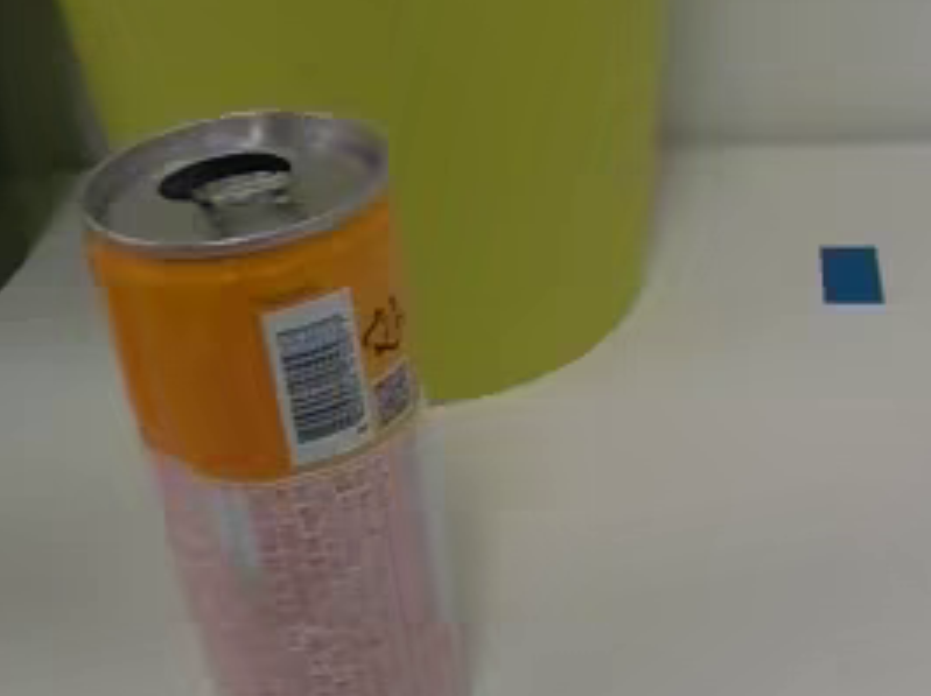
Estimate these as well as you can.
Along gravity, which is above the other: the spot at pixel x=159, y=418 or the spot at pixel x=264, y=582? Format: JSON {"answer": "spot at pixel x=159, y=418"}
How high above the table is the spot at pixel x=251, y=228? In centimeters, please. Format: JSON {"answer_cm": 13.2}
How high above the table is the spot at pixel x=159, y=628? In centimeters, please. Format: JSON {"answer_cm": 0.0}
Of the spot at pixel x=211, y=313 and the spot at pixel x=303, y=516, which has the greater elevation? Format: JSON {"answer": "spot at pixel x=211, y=313"}
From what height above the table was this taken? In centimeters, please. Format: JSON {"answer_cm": 22.8}
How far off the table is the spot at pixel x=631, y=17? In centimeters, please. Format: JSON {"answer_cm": 9.9}
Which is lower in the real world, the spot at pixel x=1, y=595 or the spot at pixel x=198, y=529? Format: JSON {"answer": "spot at pixel x=1, y=595"}
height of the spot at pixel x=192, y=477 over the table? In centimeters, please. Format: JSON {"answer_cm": 8.7}
